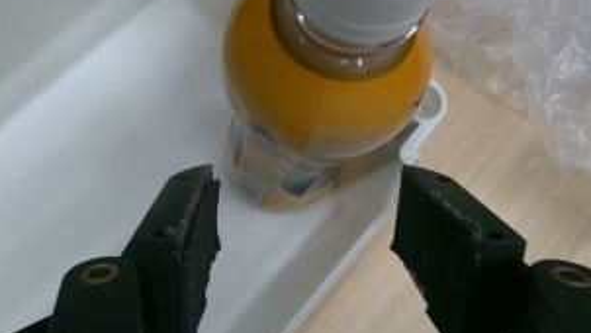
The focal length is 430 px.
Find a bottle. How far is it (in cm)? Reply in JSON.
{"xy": [329, 44], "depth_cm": 9.0}
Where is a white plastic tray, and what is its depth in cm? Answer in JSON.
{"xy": [40, 100], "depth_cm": 23.4}
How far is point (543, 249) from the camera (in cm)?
24.2
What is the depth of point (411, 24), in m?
0.085
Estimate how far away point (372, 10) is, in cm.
7.8
